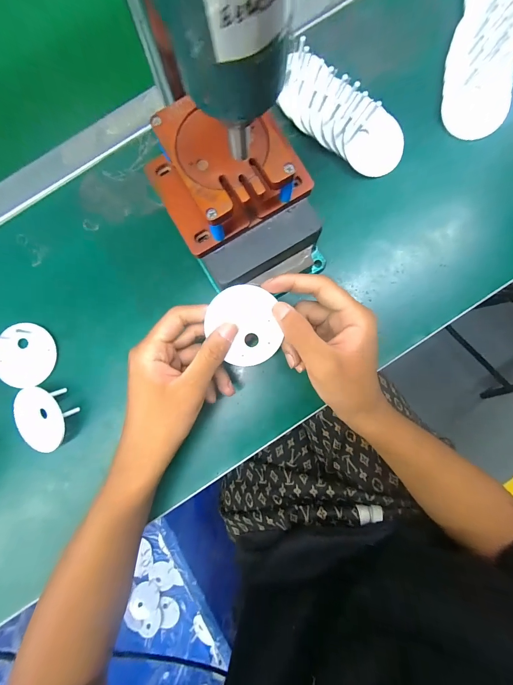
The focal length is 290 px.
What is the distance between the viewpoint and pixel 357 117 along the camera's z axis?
0.934 ft

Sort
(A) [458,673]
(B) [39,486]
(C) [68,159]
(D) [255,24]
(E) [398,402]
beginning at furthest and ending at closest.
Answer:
(E) [398,402], (C) [68,159], (B) [39,486], (A) [458,673], (D) [255,24]

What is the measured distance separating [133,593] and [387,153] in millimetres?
944

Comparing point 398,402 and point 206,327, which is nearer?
point 206,327

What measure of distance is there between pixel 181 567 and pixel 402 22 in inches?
27.75

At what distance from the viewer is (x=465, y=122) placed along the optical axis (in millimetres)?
298

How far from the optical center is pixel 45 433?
0.901ft

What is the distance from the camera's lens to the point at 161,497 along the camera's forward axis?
28.2cm

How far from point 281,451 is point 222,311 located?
10.76 inches

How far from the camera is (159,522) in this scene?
1.389 feet

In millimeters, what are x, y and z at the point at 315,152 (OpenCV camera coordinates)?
(62, -200, 308)

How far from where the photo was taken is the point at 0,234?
308 mm

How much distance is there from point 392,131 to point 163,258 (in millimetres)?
268

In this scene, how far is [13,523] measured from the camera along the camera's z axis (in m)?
0.29

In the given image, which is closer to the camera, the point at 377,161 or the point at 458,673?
the point at 458,673

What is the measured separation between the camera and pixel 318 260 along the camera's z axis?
28.9 centimetres

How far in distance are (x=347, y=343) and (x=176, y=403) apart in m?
0.13

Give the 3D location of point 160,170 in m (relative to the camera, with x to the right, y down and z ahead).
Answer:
(-0.078, -0.139, 0.236)

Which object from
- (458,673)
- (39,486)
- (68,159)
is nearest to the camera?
(458,673)

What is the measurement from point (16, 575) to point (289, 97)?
54.8 cm

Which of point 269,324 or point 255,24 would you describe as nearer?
point 255,24

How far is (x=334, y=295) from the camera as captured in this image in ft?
0.72

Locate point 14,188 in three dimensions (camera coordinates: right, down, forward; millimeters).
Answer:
(-262, -167, 315)
